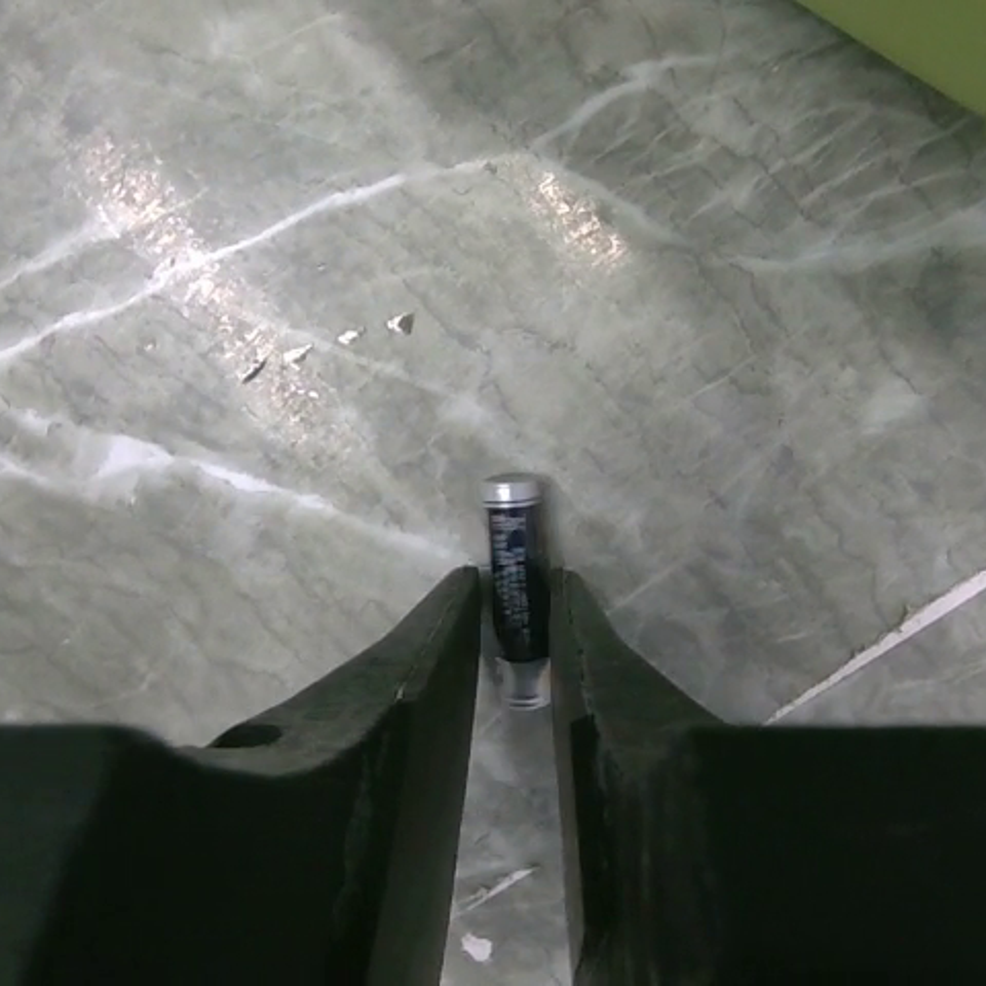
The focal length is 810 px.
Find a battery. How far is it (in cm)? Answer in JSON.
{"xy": [514, 494], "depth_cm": 14.4}
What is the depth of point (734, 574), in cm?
14.9
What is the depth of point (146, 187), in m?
0.14
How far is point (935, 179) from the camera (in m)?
0.13
